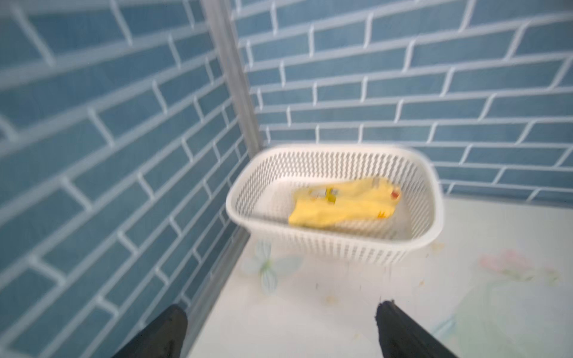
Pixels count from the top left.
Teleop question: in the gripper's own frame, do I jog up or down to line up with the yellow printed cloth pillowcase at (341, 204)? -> down
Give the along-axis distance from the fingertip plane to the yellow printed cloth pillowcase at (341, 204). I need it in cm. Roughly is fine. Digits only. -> 25
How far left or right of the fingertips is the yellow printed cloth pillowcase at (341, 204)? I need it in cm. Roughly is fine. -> 11 right
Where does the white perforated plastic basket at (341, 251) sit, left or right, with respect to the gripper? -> right
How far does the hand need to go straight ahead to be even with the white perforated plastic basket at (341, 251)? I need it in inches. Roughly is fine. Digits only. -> 7
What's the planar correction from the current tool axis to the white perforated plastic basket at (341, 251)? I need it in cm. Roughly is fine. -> 10 right; 15 down
